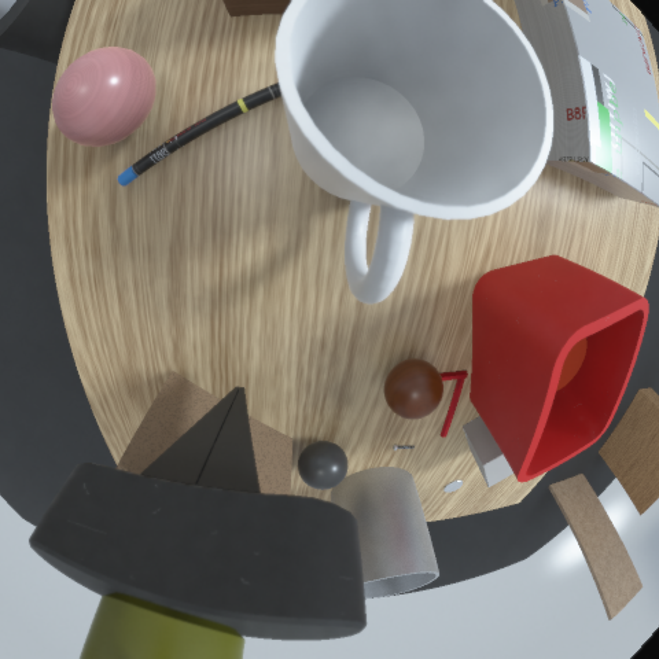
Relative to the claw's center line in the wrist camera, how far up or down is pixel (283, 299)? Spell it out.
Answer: up by forty-three millimetres
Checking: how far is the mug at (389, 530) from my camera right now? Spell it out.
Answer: one hundred eighty-four millimetres
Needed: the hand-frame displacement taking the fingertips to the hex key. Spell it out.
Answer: right by one hundred fifty-three millimetres / down by thirty millimetres / forward by thirty-four millimetres
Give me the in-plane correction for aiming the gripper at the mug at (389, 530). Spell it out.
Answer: right by one hundred six millimetres / down by one hundred twenty-one millimetres
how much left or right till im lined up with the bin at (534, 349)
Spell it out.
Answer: right by one hundred forty-seven millimetres
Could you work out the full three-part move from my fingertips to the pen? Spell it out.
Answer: left by twenty millimetres / up by one hundred forty-two millimetres / forward by twenty-one millimetres
